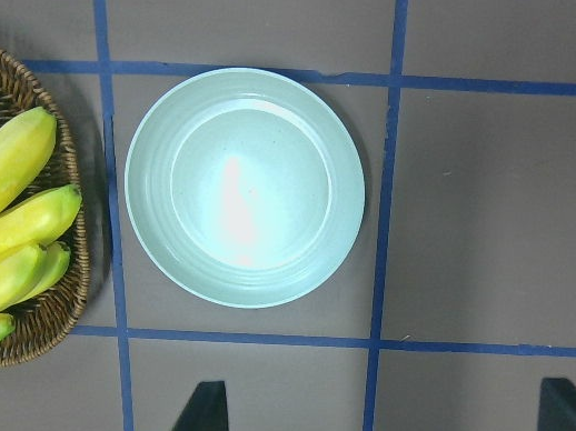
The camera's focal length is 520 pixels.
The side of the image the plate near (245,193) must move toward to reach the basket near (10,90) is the left.
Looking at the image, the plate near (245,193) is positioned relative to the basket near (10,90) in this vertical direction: down.
